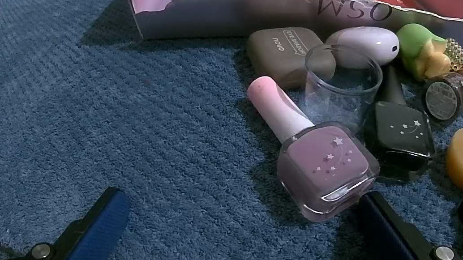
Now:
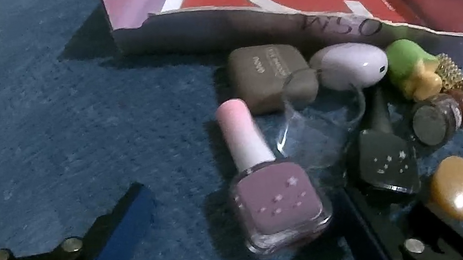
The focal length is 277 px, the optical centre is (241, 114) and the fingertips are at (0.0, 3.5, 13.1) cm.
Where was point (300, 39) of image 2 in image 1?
[315, 24]
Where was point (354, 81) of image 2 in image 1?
[370, 57]
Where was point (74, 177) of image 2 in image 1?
[96, 151]
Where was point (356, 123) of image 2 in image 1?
[374, 91]
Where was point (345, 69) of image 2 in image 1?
[360, 47]
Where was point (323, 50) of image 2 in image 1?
[338, 32]
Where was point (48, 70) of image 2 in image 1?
[67, 55]
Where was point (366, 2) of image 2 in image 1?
out of view
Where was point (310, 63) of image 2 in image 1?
[326, 43]
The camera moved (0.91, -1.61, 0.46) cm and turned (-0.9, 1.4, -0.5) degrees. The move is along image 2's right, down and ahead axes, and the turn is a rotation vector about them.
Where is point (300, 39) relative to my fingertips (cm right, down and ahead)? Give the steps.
Same point in image 1: (315, 24)
Lens distortion: too large to triangulate
Depth ≈ 17.9 cm
Right of the camera ≈ 4.0 cm
Down from the camera ≈ -5.1 cm
From the fingertips = (right, down, depth) − fingertips = (4.0, -5.1, 17.9) − (0.0, 3.5, 13.1) = (4.0, -8.6, 4.8) cm
Would closing now pinch that exact spot? no
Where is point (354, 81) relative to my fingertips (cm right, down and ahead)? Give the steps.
Same point in image 1: (370, 57)
Lens distortion: too large to triangulate
Depth ≈ 14.8 cm
Right of the camera ≈ 6.5 cm
Down from the camera ≈ -1.9 cm
From the fingertips = (right, down, depth) − fingertips = (6.5, -1.9, 14.8) − (0.0, 3.5, 13.1) = (6.5, -5.4, 1.7) cm
Would closing now pinch that exact spot? no
